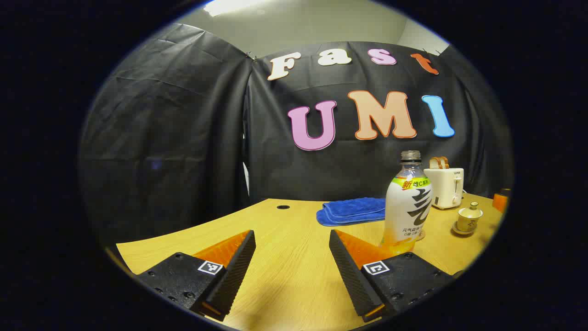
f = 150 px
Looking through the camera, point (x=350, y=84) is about 741 mm away.
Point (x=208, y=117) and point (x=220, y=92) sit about 233 mm from each other.
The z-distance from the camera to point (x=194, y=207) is 611 mm.
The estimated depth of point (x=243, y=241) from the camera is 112 mm.
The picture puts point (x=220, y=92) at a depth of 746 mm.
